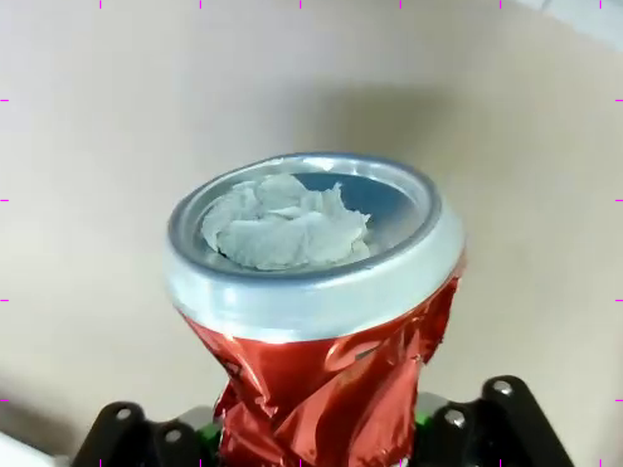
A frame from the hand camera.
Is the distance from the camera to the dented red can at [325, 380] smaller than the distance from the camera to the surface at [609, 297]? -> Yes
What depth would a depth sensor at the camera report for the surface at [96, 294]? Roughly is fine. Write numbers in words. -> Two hundred nine millimetres
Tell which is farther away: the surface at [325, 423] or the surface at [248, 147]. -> The surface at [248, 147]
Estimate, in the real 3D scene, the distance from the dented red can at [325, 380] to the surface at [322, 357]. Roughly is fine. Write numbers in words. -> Six millimetres
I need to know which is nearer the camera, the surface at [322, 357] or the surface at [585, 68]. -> The surface at [322, 357]
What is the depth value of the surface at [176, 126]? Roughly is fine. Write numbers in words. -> One hundred seventy-two millimetres
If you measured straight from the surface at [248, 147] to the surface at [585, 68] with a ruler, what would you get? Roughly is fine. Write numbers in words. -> One hundred thirty-seven millimetres
